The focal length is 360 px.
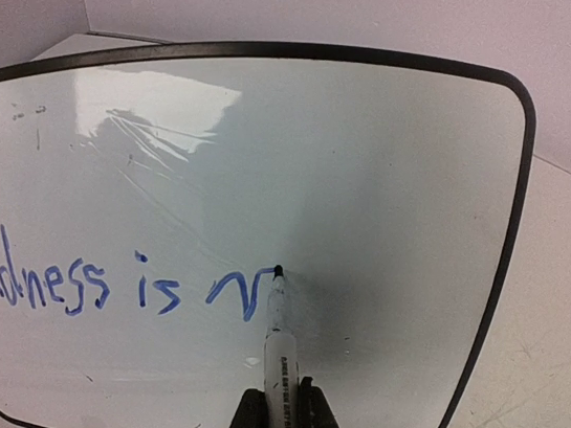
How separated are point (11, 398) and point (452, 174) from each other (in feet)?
0.858

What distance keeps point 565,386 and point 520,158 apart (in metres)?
0.249

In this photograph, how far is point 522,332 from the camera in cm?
25.8

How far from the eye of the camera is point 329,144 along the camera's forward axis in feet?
0.388

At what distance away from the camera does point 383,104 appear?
0.374 ft

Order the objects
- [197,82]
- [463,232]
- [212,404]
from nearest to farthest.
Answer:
[197,82], [463,232], [212,404]

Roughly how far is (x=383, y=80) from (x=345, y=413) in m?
0.154

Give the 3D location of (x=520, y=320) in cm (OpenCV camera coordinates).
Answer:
(20.9, 9.3, 26.5)

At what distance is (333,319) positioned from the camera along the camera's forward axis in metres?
0.142

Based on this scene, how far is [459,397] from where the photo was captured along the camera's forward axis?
0.534 ft

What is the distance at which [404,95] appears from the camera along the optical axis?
0.371 ft

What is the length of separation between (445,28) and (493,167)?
38.2 cm

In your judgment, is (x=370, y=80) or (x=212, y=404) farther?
(x=212, y=404)

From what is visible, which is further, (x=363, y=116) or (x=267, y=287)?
(x=267, y=287)

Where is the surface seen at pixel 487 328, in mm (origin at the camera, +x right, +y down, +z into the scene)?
(96, 53, 147)

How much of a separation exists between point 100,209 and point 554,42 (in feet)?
1.678

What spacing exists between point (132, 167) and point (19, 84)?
5.7cm

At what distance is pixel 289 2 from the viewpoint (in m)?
0.473

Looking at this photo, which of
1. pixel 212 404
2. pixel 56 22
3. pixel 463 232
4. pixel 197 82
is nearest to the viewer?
pixel 197 82

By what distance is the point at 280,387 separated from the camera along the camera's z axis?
8.5 cm

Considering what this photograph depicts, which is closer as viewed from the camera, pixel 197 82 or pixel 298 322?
pixel 197 82

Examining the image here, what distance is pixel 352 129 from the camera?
0.117 meters

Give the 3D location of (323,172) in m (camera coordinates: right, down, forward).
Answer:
(0.013, -0.014, 0.121)
